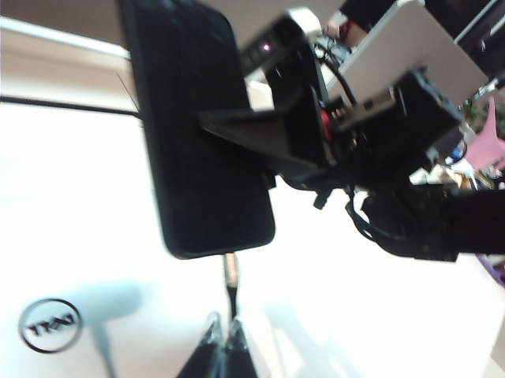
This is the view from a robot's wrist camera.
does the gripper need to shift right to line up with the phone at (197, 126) no
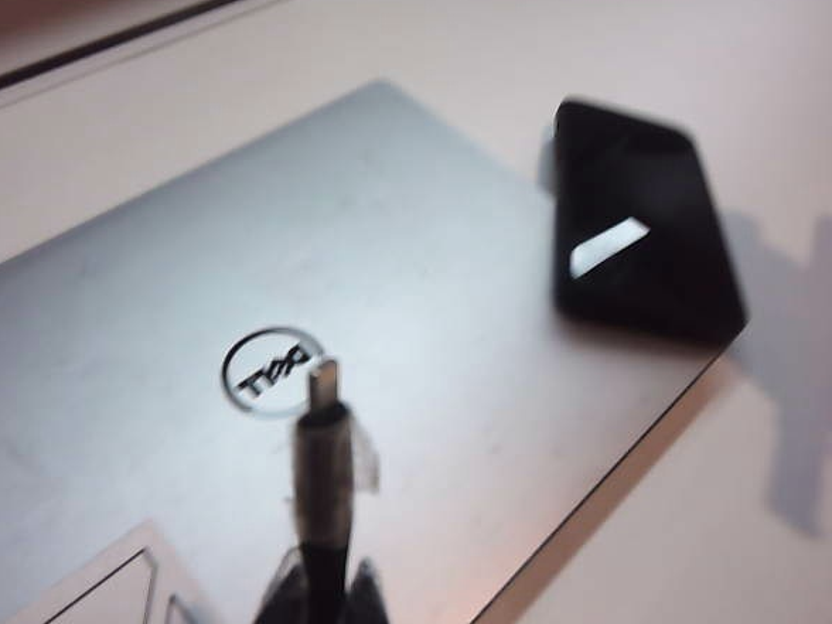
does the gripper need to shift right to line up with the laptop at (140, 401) no
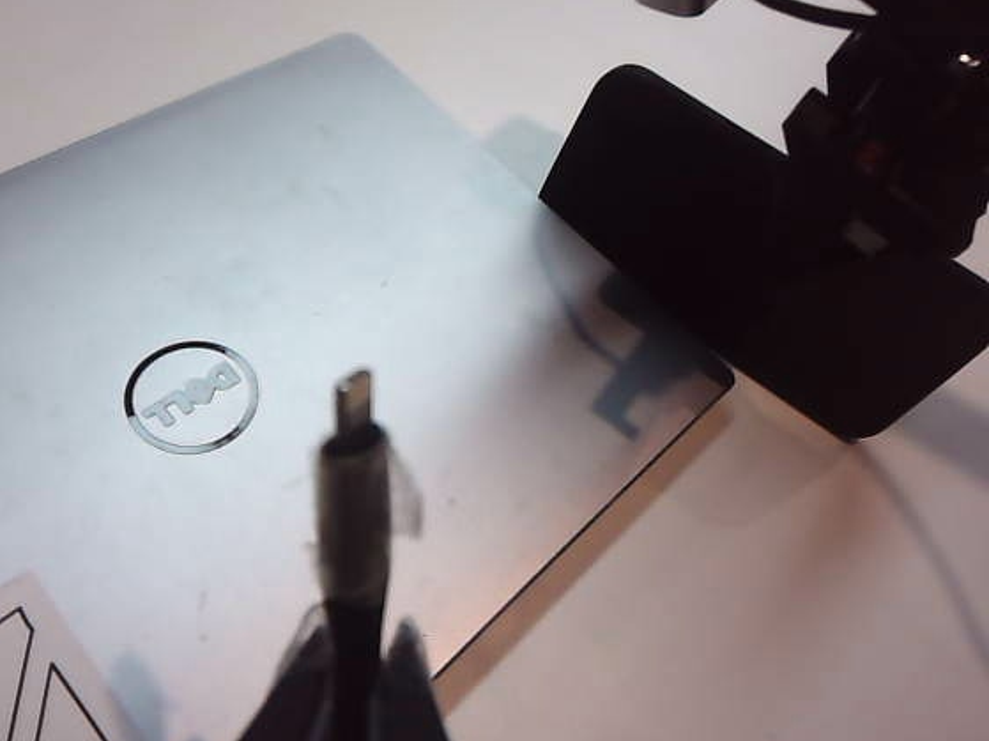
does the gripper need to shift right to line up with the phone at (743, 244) yes
